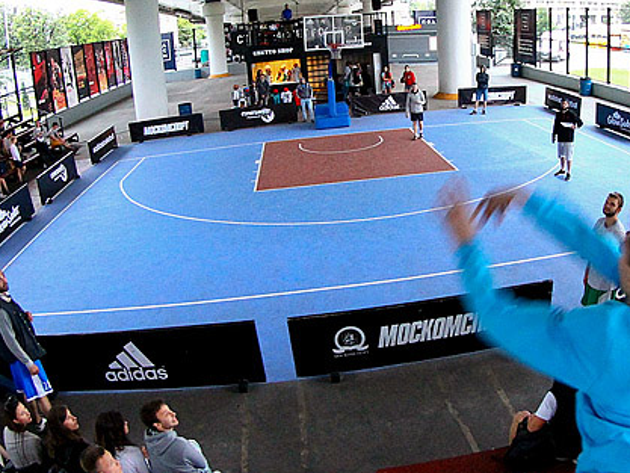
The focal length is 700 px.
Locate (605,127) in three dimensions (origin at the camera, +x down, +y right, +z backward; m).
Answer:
(-4.04, 10.78, -25.00)

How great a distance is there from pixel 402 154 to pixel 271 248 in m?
9.23

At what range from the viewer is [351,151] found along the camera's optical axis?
81.6 ft

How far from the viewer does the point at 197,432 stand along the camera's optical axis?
908 centimetres

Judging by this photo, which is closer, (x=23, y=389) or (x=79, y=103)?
(x=23, y=389)

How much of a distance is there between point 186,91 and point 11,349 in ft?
151

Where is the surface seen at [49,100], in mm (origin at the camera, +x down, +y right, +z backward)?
(-6640, -12801, -34811)

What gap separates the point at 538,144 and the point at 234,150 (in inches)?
451

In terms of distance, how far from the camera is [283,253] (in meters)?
15.5

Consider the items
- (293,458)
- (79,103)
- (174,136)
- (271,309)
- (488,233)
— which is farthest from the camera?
(79,103)

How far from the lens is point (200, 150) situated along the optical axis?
91.8ft

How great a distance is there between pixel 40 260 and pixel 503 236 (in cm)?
1049

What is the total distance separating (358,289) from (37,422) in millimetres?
6570

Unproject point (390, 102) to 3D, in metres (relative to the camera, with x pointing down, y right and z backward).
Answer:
(-6.30, 3.56, -32.22)

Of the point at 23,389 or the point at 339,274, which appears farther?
the point at 339,274

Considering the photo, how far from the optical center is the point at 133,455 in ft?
19.7

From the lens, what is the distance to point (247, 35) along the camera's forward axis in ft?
130

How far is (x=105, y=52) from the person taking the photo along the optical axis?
45.2 metres

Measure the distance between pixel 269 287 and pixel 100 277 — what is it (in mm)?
3914

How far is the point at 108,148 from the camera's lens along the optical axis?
28.3 meters

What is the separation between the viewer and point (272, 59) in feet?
112

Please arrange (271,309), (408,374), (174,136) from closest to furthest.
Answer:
(408,374) < (271,309) < (174,136)

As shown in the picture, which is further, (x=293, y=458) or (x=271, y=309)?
(x=271, y=309)
